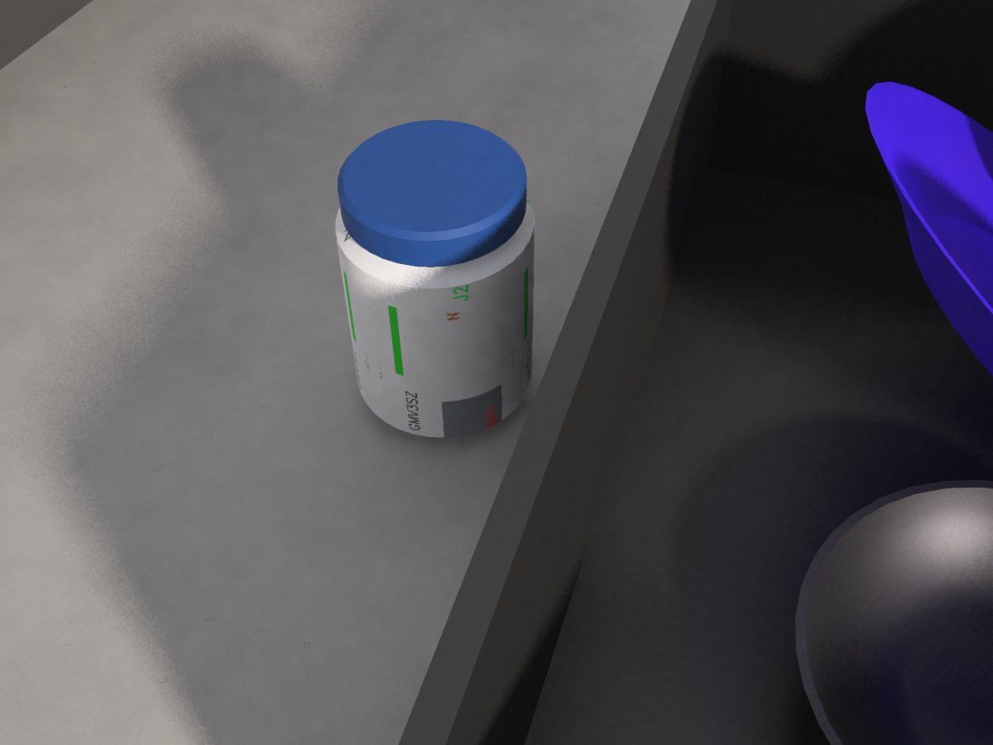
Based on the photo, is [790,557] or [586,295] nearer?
[586,295]

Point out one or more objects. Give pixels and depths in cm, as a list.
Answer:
- jar (438, 276): 38.2 cm

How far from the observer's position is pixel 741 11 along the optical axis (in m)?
0.487

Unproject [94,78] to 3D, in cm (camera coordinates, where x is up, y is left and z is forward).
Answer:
(15.1, 20.6, 60.9)

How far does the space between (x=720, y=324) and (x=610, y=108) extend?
0.512 feet

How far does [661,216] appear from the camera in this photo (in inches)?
15.98

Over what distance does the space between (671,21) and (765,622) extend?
0.367 meters

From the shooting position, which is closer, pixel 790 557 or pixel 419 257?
pixel 419 257

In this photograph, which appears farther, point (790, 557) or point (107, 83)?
point (107, 83)

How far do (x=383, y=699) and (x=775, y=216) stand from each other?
0.279m

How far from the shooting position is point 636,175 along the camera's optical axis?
0.360 metres

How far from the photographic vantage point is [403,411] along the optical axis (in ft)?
1.419

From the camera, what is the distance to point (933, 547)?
1.280ft

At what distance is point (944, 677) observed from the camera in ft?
1.215

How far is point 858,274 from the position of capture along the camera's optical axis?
499mm

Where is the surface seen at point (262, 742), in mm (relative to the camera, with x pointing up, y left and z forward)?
(-114, 72, 366)

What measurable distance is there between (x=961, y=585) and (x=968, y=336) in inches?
4.10

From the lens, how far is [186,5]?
0.655 metres
